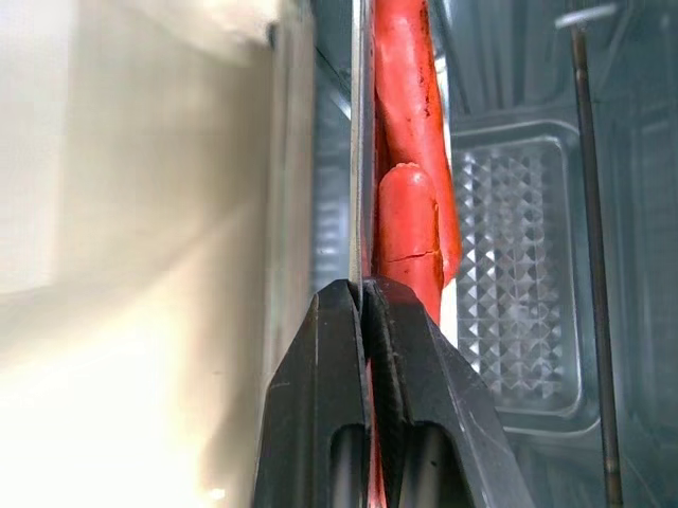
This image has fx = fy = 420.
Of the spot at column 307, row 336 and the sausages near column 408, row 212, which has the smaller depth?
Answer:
The spot at column 307, row 336 is nearer the lens.
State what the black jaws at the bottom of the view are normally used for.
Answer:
Gripping and picking up objects
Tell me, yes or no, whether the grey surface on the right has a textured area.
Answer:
Yes, the grey surface on the right has a textured area.
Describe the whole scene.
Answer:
A black gripper reaches up from the bottom of the view, with red sausages and a thin, flat, shiny strip just beyond it. On the right is a grey surface with a raised diamond-like pattern and a thin dark rod, while the left side is filled by a blurry, pale beige surface.
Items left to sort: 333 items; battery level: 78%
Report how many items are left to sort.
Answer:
There are 333 items left to sort.
